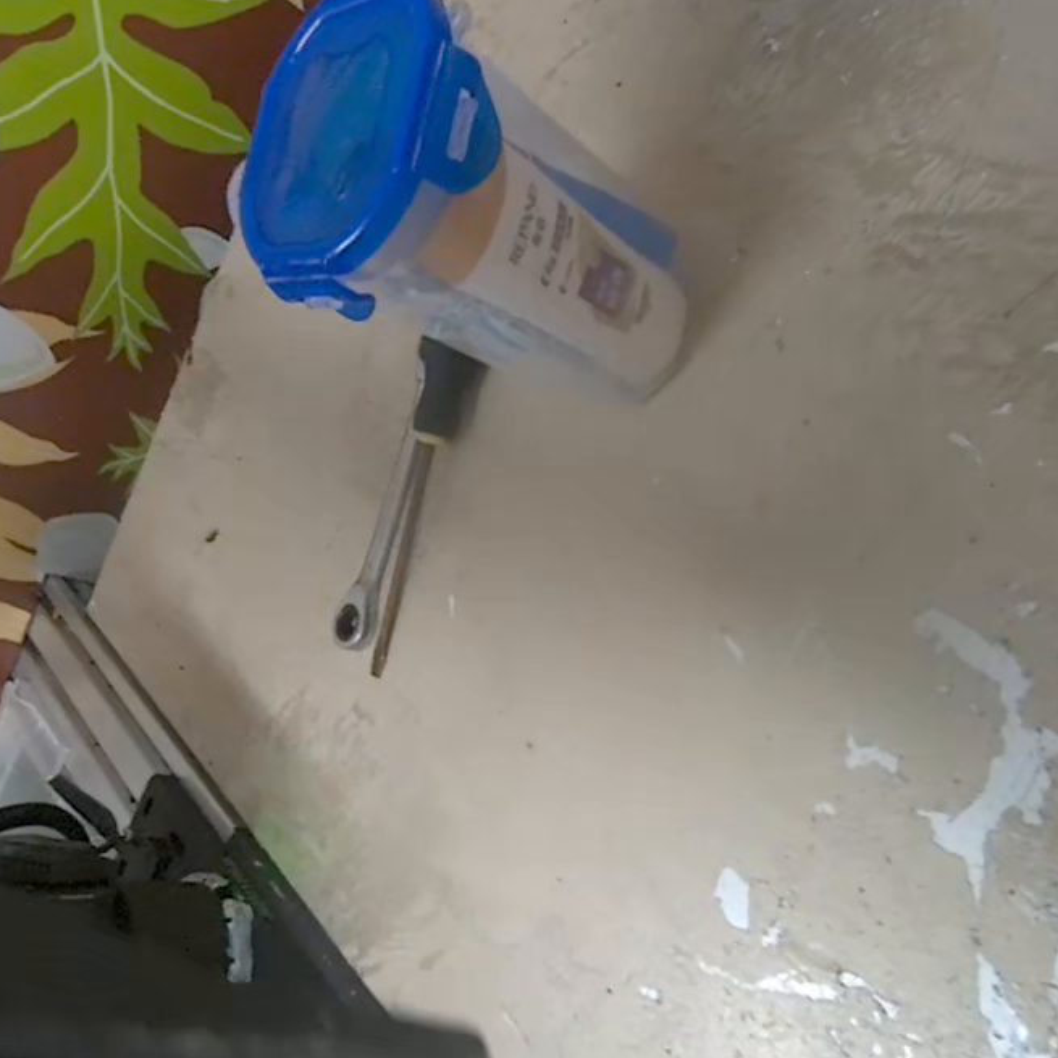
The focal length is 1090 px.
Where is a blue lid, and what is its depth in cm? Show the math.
Location: (369, 112)
Edges: (256, 263), (449, 32)
Size in the image = sqrt((449 - 256)**2 + (263 - 32)**2) = 301 px
True size ~ 8.1 cm
Depth = focal length * true size / size in the image = 1090 * 8.1 / 301 = 29.3 cm
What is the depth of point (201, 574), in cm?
59.2
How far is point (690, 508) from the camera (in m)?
0.378
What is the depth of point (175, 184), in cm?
66.3
